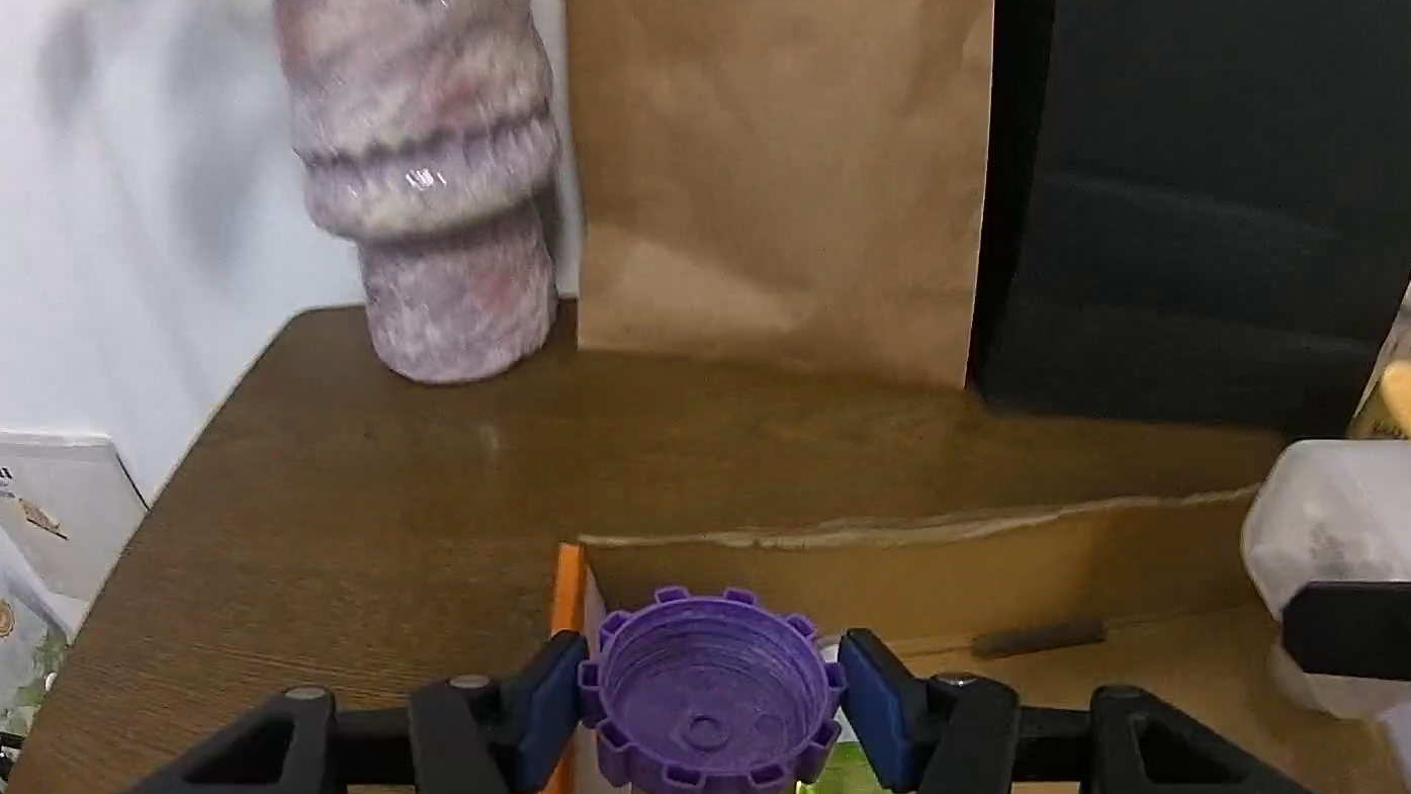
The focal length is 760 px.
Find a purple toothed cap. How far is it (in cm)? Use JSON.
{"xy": [706, 697], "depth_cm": 14.4}
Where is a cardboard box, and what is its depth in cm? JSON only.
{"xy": [1155, 569], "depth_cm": 24.0}
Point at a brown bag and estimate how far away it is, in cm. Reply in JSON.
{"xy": [779, 12], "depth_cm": 29.3}
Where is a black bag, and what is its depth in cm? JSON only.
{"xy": [1234, 21], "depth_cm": 22.3}
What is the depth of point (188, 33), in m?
0.34
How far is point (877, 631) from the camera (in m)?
0.25
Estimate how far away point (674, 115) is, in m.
0.33
